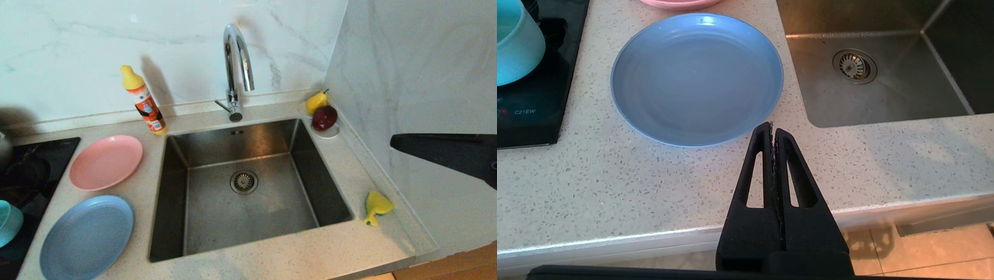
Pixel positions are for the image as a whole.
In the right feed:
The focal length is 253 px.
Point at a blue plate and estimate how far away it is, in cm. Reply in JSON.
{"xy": [697, 77], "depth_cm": 30.9}
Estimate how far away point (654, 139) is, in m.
0.244
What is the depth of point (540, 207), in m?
0.230
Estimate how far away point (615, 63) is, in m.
0.289
